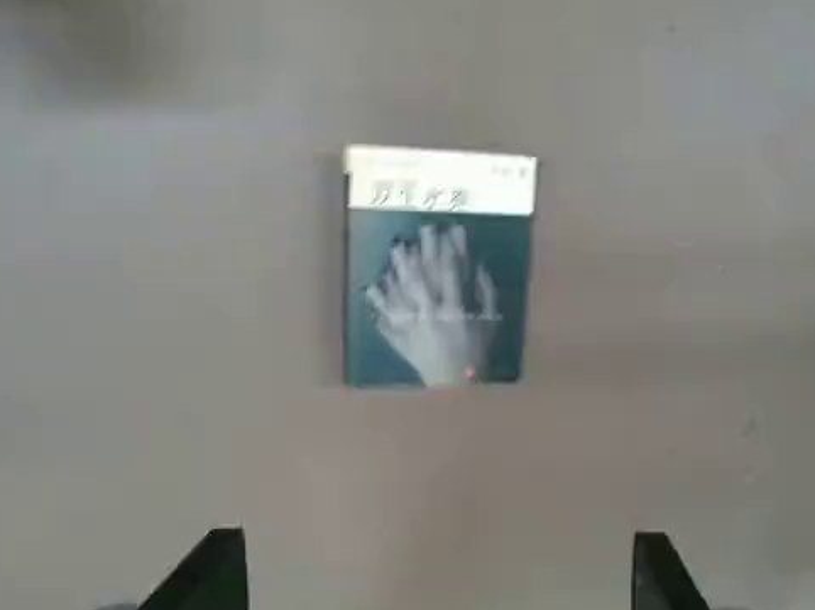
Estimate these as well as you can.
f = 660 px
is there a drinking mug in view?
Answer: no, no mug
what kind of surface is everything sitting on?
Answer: It's a plain, smooth greyish-brown surface.
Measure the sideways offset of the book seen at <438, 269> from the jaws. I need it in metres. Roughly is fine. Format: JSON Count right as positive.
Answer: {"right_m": -0.03}
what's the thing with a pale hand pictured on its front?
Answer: a book
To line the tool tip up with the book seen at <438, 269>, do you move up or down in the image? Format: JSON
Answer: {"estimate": "up"}
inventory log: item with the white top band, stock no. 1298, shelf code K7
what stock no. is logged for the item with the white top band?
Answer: 1298
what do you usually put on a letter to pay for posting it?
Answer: a postage stamp
